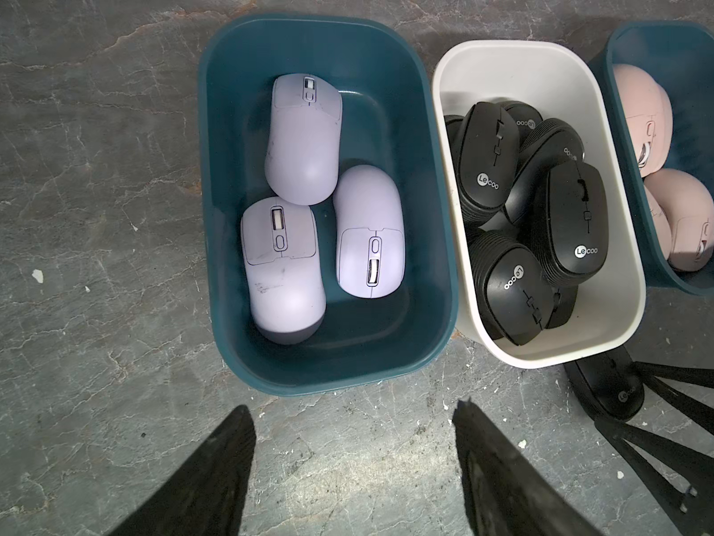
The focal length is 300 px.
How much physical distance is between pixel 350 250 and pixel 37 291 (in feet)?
0.770

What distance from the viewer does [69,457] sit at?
0.218m

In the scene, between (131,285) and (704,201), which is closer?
(131,285)

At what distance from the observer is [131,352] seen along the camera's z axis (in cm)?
23.1

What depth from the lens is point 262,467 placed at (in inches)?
9.50

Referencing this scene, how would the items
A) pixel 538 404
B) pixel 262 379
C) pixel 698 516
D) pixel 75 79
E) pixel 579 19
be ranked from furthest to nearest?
pixel 579 19 → pixel 538 404 → pixel 75 79 → pixel 698 516 → pixel 262 379

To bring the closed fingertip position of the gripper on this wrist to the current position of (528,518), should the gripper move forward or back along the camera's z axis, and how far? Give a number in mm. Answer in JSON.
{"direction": "back", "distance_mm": 39}

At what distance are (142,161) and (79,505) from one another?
24.1cm

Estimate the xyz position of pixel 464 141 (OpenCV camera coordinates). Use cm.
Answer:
(8.6, -9.5, 23.9)

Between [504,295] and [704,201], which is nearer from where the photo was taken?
[504,295]

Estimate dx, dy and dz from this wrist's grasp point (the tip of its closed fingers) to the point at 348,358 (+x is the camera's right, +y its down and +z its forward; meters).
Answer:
(-0.006, 0.018, 0.138)

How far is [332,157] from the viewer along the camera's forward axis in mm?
236

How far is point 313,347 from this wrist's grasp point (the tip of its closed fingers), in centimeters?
16.0

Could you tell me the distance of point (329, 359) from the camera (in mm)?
241

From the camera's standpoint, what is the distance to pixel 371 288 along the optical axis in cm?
24.6

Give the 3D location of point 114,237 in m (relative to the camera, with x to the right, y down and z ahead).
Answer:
(-0.191, -0.023, 0.235)

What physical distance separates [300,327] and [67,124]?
0.792ft

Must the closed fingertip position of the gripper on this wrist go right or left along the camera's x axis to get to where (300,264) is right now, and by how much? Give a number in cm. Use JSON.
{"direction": "left", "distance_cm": 4.2}

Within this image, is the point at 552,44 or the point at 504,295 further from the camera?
the point at 552,44

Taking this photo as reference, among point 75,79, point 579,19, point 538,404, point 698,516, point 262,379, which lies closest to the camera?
point 262,379

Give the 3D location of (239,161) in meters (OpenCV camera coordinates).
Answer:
(-0.099, -0.084, 0.248)

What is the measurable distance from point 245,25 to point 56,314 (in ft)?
0.789

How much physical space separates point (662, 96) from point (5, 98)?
62.8 cm

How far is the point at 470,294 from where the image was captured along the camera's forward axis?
218 millimetres

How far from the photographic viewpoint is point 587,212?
0.783ft

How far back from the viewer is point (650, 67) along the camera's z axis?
0.332m

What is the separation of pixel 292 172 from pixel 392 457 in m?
0.235
